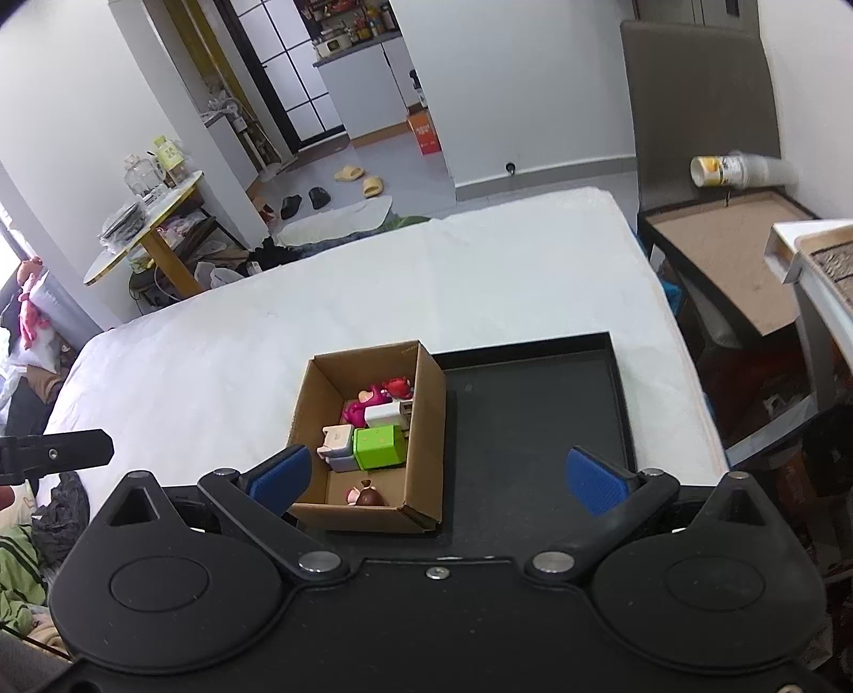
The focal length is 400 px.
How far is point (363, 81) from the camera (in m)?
2.218
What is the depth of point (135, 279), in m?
1.463
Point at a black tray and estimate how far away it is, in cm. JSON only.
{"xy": [520, 403], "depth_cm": 47.1}
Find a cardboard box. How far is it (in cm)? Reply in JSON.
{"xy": [333, 381], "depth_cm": 51.9}
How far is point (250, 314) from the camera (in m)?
0.797
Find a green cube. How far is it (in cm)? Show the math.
Position in the image: (380, 446)
Edge pixels: (378, 427), (382, 467)
Apparent span = √((382 − 378)² + (467 − 427)²) = 40 px
Real span ≈ 4.6 cm
Distance = focal length × real span ÷ apparent span = 400 × 4.6 ÷ 40 = 46.0 cm
